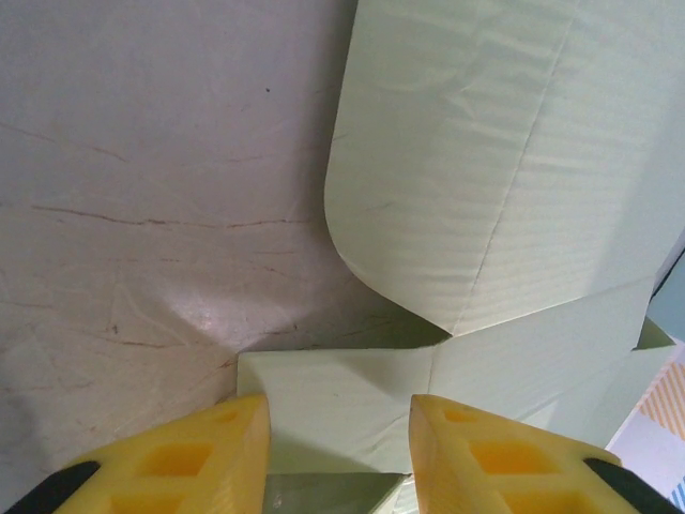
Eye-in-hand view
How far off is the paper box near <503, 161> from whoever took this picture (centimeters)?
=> 9.7 cm.
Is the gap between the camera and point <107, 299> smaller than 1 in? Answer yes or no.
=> No.
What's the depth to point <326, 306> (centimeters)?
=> Estimated at 9.7 cm.
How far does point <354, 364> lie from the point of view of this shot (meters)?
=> Close to 0.097 m.
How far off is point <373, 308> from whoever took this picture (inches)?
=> 4.2 in.
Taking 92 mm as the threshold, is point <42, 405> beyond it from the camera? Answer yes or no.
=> No.
